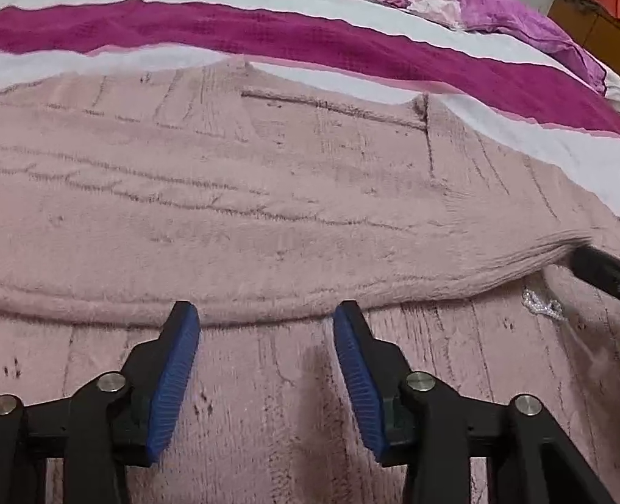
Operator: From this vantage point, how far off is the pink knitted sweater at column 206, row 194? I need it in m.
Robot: 0.175 m.
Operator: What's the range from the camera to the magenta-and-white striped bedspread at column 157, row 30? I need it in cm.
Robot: Approximately 29.6 cm.
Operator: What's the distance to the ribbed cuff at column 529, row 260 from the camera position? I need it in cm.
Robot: Roughly 19.0 cm.
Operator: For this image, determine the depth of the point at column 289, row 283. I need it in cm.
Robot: 15.7 cm or so.
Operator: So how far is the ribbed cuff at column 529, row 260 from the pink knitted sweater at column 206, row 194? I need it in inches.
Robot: Close to 7.1 in.
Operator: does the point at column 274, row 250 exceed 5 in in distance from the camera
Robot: Yes.
